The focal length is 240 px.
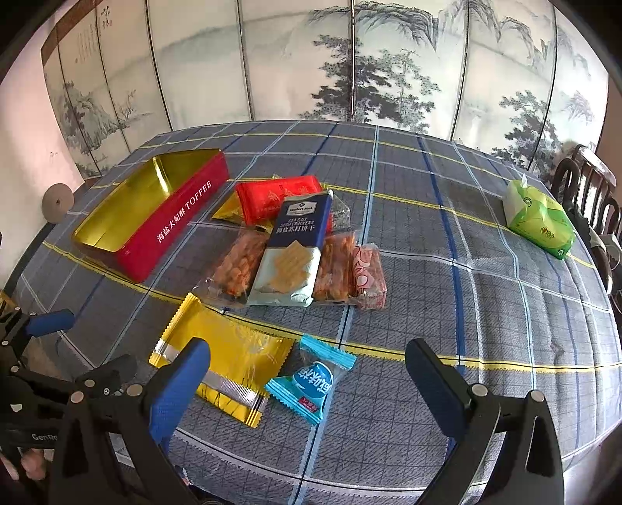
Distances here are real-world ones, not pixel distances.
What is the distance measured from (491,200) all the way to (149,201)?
1.958 feet

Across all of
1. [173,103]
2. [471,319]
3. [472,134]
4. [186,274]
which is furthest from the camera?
[173,103]

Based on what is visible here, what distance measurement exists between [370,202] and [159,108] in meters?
1.369

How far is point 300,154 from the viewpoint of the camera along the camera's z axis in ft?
1.309

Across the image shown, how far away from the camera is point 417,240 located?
9.85 inches

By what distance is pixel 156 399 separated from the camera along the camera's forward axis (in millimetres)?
57

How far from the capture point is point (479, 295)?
0.197m

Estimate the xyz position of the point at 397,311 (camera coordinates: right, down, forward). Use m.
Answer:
(0.079, 0.037, 0.197)

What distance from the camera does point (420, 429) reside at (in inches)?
5.16

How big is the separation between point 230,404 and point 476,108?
128.4 cm

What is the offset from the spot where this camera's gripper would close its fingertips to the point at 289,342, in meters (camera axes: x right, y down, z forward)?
(-0.014, 0.021, 0.051)

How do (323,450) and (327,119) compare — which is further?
(327,119)

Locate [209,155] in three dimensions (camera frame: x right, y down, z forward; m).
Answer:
(-0.160, -0.186, 0.340)

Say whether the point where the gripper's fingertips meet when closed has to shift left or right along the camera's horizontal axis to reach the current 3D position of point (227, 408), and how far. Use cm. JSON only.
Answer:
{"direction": "left", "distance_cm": 5.7}

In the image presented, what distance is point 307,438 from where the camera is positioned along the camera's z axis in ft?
0.442

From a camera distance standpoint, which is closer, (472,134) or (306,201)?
(306,201)

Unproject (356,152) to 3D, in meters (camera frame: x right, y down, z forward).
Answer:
(0.093, -0.217, 0.402)

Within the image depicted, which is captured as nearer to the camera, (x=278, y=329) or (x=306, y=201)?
(x=278, y=329)

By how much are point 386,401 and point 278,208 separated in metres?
0.218

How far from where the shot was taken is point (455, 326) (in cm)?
18.0

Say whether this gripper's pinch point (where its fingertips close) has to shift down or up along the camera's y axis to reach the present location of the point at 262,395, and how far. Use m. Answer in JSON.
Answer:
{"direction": "down", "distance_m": 0.053}

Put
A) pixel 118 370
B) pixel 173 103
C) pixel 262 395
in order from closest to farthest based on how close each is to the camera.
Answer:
pixel 118 370 → pixel 262 395 → pixel 173 103

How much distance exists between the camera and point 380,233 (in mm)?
259

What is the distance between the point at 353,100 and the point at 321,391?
3.492ft

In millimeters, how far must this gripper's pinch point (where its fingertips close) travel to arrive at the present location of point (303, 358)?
46

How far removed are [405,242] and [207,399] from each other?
24.4cm

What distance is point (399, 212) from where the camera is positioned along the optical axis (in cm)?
28.5
